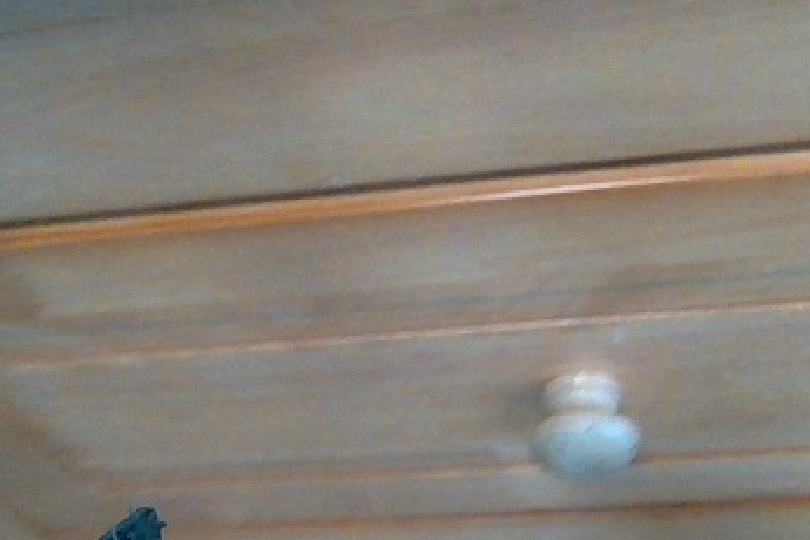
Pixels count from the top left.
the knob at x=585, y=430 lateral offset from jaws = 20 mm to the right
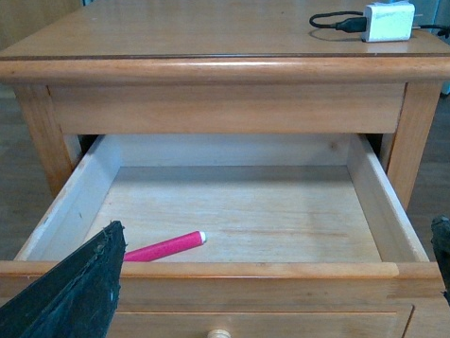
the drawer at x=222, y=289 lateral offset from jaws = 22 mm to the left
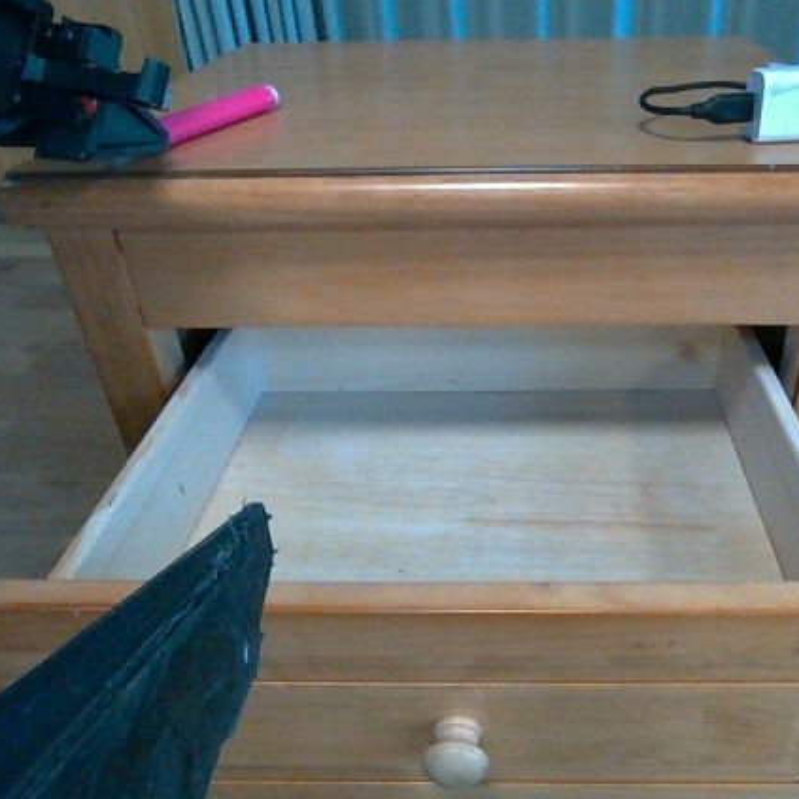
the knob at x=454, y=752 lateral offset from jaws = 28 mm to the left
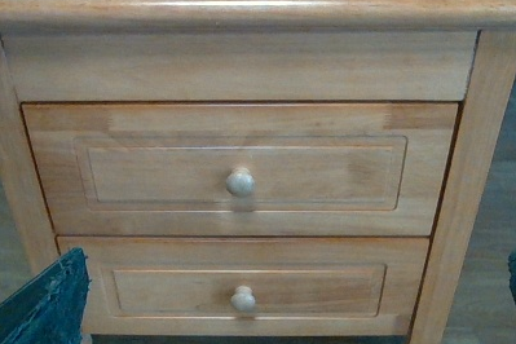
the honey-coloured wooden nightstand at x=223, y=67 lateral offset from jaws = 29 mm to the left
